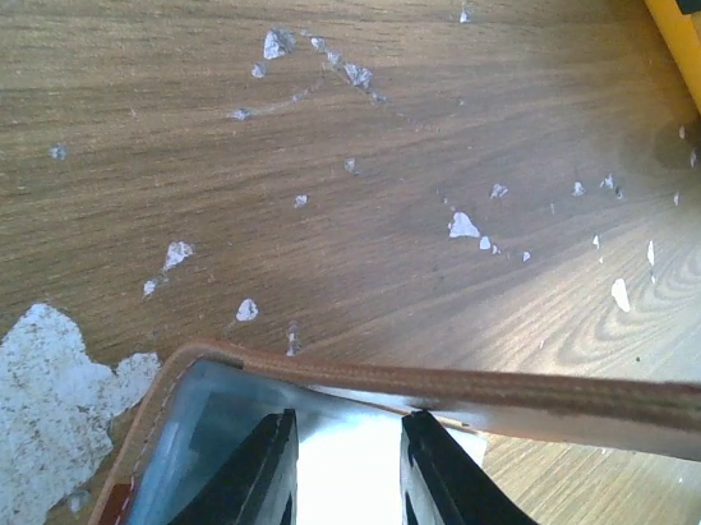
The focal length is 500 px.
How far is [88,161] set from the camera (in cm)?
7.6

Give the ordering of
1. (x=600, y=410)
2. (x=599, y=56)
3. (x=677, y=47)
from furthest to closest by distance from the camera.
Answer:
1. (x=677, y=47)
2. (x=599, y=56)
3. (x=600, y=410)

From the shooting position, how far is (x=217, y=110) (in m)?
0.09

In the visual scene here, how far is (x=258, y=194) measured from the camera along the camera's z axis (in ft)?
0.32

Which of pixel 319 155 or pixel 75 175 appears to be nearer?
pixel 75 175

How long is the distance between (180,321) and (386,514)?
2.89 inches

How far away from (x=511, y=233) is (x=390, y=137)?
0.192ft

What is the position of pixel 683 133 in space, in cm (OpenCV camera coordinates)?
(16.0, -6.2, 24.1)

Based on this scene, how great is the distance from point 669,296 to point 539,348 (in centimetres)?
12.6

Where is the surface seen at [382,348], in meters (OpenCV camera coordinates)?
(0.008, 0.021, 0.123)

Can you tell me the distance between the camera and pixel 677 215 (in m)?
0.25

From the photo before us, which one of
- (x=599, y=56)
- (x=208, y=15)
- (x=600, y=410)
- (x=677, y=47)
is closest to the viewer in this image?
(x=600, y=410)

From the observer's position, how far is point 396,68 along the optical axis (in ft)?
0.38

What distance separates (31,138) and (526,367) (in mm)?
154

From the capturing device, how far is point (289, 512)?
92 millimetres

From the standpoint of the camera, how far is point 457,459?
0.237 feet

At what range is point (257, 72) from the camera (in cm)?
9.3

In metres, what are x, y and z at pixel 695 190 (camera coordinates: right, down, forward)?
(0.180, -0.037, 0.261)

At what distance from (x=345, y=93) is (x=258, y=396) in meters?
0.07

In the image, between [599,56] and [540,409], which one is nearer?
[540,409]

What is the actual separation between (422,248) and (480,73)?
5.1cm

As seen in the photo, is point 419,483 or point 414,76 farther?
point 414,76

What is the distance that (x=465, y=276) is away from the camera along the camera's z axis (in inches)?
5.55
